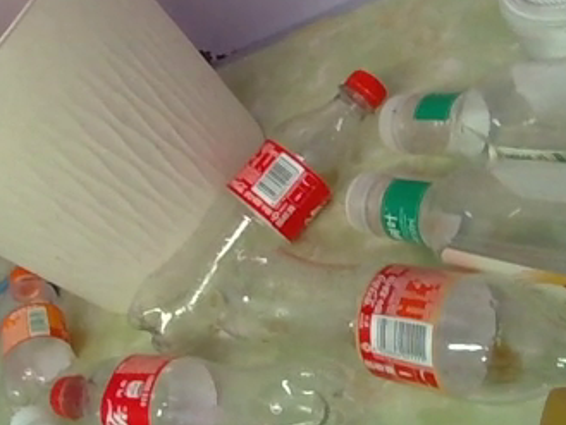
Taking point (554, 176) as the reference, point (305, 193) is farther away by 11.3cm.
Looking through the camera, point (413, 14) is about 55.8cm away.
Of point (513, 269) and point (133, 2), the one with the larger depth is point (133, 2).
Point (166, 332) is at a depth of 45.2cm.
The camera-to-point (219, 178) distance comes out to 50.3cm.
